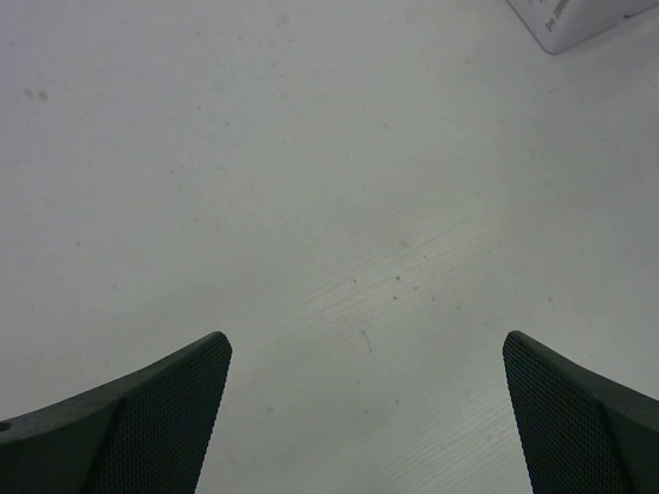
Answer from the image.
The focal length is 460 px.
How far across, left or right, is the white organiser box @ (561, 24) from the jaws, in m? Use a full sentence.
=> To line the gripper up with the white organiser box @ (561, 24), it needs to move 0.161 m right.
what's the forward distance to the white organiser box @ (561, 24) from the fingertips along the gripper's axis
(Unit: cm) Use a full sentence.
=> Moving straight along its axis, the tool tip reaches the level of the white organiser box @ (561, 24) after 34.7 cm.
